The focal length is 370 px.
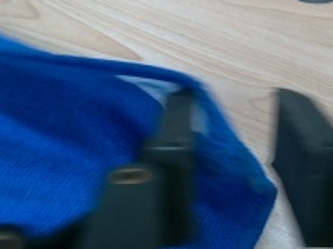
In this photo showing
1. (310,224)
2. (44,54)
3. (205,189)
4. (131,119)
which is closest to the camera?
(310,224)

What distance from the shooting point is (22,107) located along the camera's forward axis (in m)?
0.188

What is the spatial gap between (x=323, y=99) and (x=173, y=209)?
0.418ft

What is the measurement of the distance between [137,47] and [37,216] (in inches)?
3.89

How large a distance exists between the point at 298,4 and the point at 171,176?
169 millimetres

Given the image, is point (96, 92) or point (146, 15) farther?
point (146, 15)

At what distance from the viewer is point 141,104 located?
17.2cm

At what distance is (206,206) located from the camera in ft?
0.480

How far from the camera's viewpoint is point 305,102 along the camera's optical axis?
9.2 centimetres

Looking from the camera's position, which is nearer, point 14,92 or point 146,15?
point 14,92

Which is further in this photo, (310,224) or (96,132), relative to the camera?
(96,132)

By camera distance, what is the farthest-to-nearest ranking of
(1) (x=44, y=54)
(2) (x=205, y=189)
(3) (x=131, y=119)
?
(1) (x=44, y=54), (3) (x=131, y=119), (2) (x=205, y=189)

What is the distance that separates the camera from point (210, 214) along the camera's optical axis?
0.475 feet

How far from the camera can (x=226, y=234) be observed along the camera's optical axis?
0.460ft

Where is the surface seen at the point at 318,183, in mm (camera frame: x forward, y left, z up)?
(74, -32, -12)

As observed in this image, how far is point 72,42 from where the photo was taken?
0.685 ft

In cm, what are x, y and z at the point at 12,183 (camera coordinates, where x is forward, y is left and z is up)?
(16.8, 6.6, -2.5)

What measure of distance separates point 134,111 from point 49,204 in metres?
0.053

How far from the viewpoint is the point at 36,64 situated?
0.627 ft

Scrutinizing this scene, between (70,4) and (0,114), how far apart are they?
0.079 metres

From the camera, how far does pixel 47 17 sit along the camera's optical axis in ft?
0.720

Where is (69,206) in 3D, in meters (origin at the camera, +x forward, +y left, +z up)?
(0.156, 0.039, -0.033)

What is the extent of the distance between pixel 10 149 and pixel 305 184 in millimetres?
144
